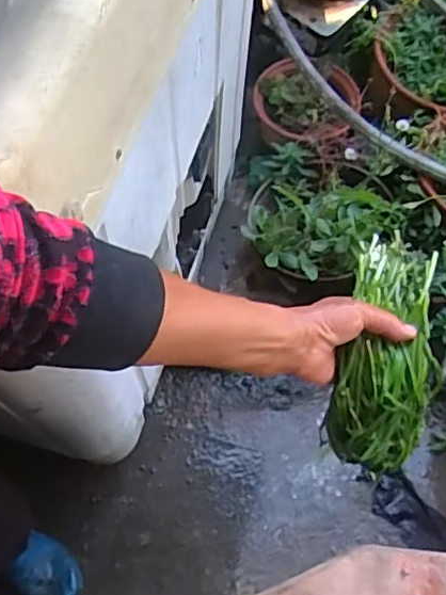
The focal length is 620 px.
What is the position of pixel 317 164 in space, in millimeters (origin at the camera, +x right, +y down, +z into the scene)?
(204, -288, 1314)

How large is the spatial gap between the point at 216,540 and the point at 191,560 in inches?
2.18

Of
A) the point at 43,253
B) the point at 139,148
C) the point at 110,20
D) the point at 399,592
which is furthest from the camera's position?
the point at 139,148

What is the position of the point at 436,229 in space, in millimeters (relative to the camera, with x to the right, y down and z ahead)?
(419, -133, 1196)

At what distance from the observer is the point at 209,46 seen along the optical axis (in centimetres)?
75.9

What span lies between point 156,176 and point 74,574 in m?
0.79

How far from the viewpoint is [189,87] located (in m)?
0.72

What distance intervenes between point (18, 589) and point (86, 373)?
602 millimetres

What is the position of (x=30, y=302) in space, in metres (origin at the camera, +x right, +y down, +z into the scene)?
(-0.100, 0.002, 0.323)

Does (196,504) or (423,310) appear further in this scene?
(196,504)

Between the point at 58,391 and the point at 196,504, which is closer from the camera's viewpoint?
the point at 58,391

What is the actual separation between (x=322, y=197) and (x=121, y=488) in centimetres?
67.3

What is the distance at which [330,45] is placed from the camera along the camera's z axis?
4.580ft

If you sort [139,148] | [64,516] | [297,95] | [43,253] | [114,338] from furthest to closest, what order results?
[297,95]
[64,516]
[139,148]
[114,338]
[43,253]

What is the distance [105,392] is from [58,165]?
40.0 centimetres

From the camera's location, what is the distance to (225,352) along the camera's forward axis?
443mm

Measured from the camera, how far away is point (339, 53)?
4.418 ft

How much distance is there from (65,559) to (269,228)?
70.8 centimetres

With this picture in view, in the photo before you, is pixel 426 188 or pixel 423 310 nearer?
pixel 423 310

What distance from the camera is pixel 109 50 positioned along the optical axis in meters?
0.46

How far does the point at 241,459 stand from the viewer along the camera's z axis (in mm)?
1228

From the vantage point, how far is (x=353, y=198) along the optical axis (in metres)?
1.18

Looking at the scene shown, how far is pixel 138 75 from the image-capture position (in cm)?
52.1
